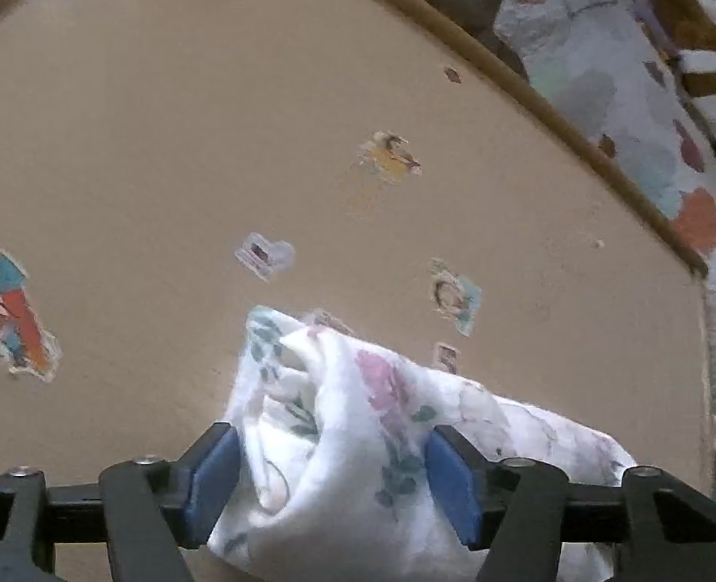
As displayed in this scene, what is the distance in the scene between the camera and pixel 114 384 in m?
0.157

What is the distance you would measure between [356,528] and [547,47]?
3.249ft

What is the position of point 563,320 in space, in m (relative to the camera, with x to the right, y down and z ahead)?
(0.107, 0.015, 0.287)

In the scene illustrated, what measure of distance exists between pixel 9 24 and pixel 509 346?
0.832ft

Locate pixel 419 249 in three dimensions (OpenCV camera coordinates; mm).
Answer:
(26, -18, 247)

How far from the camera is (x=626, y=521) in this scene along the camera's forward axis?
7.8 cm

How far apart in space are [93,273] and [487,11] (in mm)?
1137

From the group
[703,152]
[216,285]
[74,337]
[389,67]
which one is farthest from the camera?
[703,152]

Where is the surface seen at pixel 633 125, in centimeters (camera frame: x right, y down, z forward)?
(41.4, -24.9, 77.4)

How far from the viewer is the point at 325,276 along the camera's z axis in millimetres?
215

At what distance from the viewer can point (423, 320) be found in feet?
0.763

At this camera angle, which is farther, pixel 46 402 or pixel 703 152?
pixel 703 152

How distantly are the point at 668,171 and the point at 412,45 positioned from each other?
58.6cm

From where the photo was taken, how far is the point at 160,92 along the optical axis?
0.676 ft

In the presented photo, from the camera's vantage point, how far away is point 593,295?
0.314 m

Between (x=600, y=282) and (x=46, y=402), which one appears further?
(x=600, y=282)

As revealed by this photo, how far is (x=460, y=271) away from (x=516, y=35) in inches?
35.76

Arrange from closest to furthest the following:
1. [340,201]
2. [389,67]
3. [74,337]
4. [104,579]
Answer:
[104,579]
[74,337]
[340,201]
[389,67]

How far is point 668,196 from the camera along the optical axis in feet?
2.384

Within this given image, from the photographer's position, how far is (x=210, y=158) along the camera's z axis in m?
0.207

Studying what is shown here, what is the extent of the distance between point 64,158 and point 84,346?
0.218 ft

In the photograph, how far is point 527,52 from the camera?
3.199 feet

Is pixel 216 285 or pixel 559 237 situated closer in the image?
pixel 216 285
